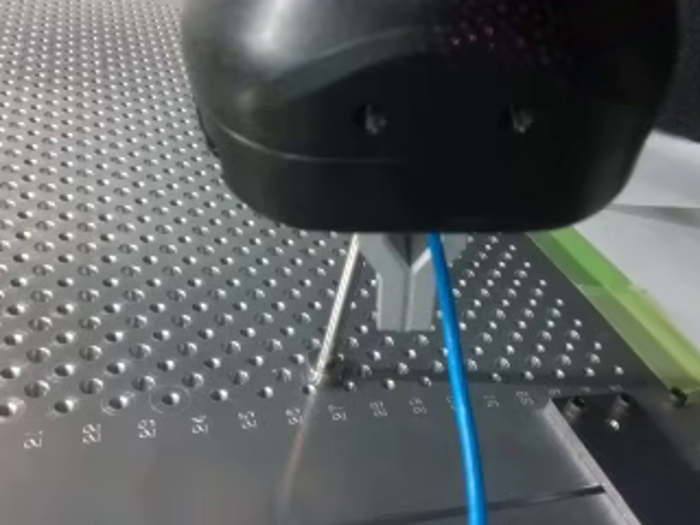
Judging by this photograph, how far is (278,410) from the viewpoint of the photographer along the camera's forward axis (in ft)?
0.928

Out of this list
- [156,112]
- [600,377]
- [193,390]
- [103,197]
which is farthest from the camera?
[156,112]

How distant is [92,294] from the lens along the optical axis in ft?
1.045

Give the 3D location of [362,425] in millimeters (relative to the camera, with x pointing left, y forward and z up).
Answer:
(-5, 287, -71)

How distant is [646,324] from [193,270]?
27.6 cm

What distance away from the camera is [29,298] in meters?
0.304

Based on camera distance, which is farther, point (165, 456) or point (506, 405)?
point (506, 405)

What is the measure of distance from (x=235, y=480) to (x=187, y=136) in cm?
30.1

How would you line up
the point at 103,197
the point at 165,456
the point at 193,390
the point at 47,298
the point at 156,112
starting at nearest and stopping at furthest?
the point at 165,456 < the point at 193,390 < the point at 47,298 < the point at 103,197 < the point at 156,112

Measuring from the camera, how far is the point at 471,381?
1.077ft

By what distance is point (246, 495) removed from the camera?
0.244m

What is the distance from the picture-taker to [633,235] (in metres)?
0.528

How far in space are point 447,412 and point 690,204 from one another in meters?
0.415

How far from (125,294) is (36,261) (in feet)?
0.156

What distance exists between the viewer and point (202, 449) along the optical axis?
10.11 inches

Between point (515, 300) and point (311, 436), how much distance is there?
0.178 metres

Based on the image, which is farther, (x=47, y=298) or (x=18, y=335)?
(x=47, y=298)

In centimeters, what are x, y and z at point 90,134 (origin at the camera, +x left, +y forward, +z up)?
(17.3, 45.1, 8.5)

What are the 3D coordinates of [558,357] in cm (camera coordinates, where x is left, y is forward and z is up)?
(-11.5, 36.5, -5.3)

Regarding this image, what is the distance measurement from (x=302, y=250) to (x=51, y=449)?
18.9 cm

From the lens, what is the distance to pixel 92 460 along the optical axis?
0.791 ft

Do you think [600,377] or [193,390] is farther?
[600,377]

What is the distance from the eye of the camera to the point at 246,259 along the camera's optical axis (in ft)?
1.217
